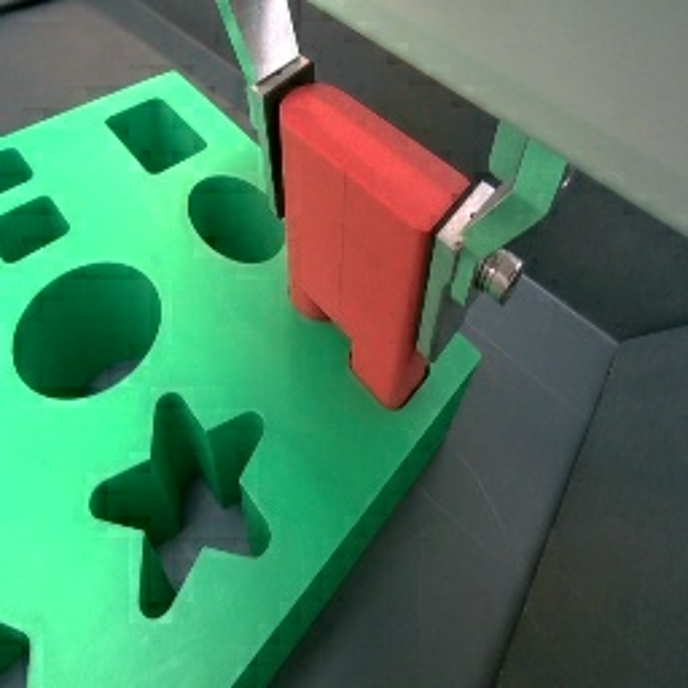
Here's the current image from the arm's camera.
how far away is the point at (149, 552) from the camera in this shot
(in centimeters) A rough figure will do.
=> 13 cm
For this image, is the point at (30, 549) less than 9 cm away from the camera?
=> no
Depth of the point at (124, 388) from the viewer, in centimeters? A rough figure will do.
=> 15 cm
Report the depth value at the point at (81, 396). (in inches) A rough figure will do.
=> 8 in
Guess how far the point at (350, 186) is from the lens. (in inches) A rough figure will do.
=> 5 in
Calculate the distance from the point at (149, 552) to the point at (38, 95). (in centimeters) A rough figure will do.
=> 33 cm
